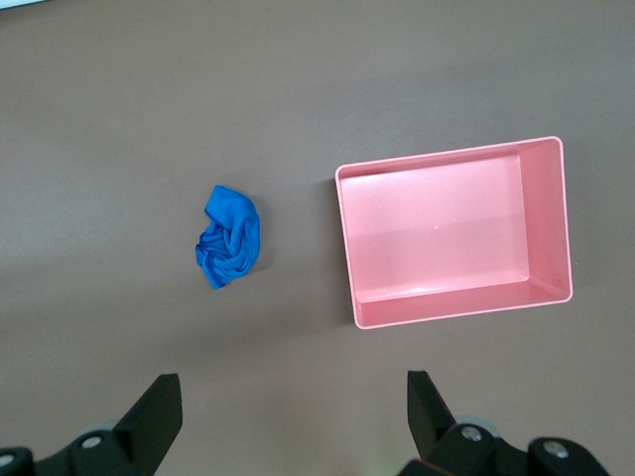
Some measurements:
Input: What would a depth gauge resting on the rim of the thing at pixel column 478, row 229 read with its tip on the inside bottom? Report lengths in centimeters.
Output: Approx. 8.7 cm
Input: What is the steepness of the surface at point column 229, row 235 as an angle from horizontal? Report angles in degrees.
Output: Approx. 40°
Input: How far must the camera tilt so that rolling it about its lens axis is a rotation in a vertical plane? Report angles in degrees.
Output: Approx. 83°
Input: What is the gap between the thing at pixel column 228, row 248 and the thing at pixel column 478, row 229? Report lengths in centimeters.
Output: Approx. 13.3 cm
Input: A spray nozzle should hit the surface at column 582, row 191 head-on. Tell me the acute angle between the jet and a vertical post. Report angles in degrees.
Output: Approx. 0°
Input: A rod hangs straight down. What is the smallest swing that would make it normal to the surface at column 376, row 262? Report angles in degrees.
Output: Approx. 2°
